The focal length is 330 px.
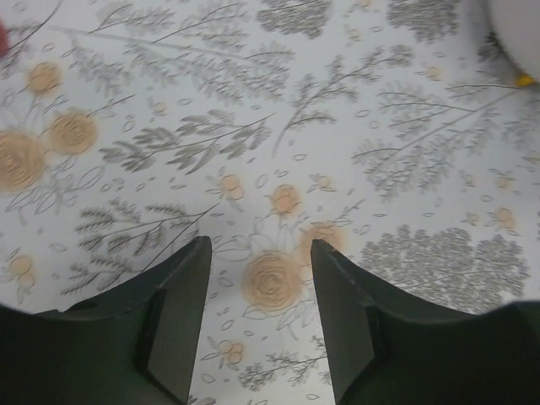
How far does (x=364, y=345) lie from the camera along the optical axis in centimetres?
7.5

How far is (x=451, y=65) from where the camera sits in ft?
0.797

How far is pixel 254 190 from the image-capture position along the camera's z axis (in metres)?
0.222

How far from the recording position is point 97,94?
21.2 centimetres

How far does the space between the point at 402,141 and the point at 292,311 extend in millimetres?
143

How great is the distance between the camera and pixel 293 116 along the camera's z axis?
0.745ft

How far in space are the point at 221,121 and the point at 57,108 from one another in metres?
0.104

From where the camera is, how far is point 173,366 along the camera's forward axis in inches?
3.72

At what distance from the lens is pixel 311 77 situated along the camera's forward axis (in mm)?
230

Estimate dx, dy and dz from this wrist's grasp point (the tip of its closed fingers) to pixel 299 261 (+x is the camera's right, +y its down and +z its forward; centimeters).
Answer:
(2.5, 2.0, 7.4)

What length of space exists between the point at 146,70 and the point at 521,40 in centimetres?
23.5

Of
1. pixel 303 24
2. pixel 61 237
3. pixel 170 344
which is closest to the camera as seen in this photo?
pixel 170 344

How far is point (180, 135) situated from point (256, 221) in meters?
0.075

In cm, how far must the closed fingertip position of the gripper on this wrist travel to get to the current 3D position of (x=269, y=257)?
7.4

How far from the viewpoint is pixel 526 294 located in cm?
24.3

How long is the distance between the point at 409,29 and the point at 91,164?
24.2 cm

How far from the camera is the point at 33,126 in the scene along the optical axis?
207 mm

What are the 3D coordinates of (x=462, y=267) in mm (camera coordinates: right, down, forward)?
(145, 45, 238)

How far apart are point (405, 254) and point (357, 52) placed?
0.147m

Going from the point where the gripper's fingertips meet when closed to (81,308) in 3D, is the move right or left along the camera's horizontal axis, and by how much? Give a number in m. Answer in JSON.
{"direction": "left", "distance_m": 0.039}

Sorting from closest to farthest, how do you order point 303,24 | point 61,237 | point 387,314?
point 387,314, point 61,237, point 303,24

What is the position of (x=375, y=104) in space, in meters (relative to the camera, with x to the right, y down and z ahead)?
(0.080, -0.072, 0.235)

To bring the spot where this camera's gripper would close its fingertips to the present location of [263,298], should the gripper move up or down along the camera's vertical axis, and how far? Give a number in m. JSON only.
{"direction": "down", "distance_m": 0.044}

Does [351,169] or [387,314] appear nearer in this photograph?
[387,314]

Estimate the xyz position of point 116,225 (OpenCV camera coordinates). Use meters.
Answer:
(-0.094, 0.013, 0.211)

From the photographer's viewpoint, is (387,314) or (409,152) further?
(409,152)

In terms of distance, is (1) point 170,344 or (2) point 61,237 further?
(2) point 61,237
